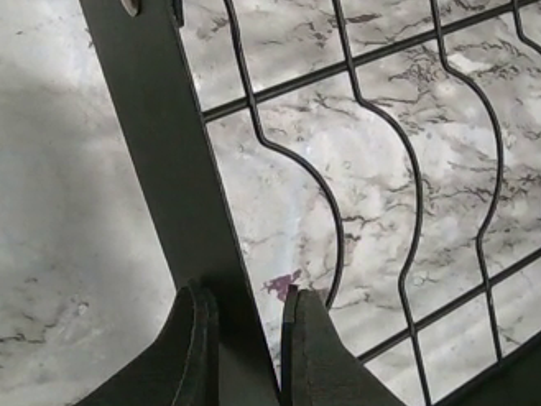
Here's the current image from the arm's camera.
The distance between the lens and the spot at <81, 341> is 18 centimeters.
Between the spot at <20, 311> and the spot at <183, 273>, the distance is 5 centimeters.
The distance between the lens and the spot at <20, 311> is 17 centimeters.
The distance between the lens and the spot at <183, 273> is 17 centimeters.
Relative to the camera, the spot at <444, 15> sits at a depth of 23 centimeters.
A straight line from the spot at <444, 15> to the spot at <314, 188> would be 8 centimeters long.
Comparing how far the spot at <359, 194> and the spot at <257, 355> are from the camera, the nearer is the spot at <257, 355>.
